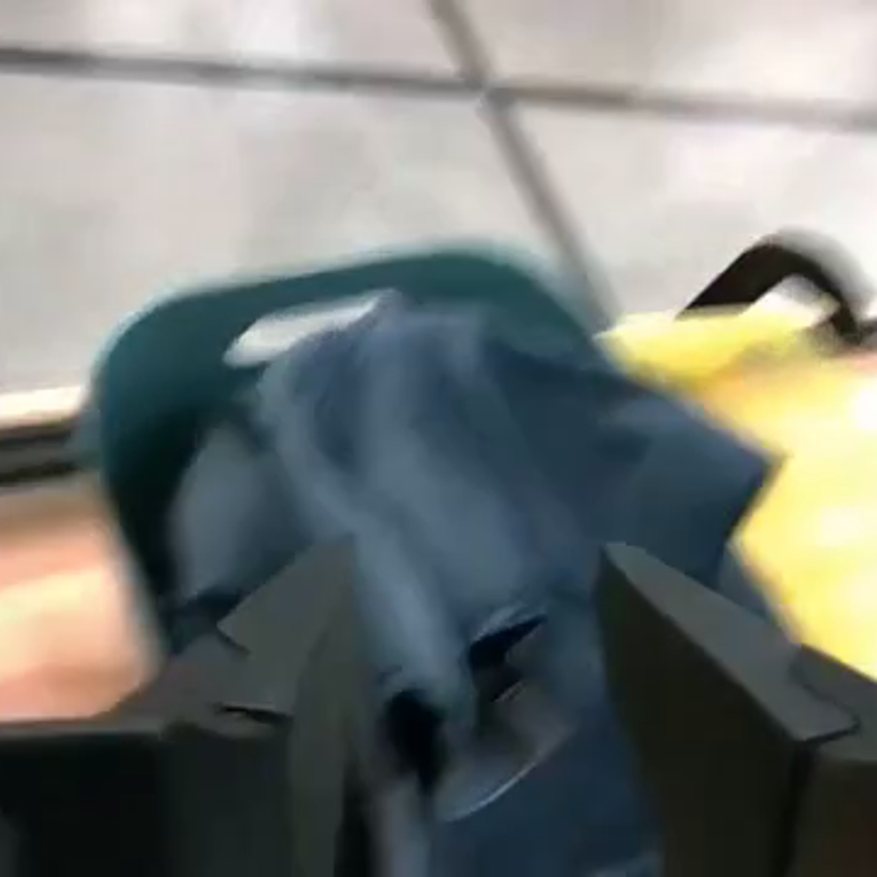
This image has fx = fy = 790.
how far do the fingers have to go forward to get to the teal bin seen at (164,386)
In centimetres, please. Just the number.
14.1
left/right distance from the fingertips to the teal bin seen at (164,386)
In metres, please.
left: 0.096
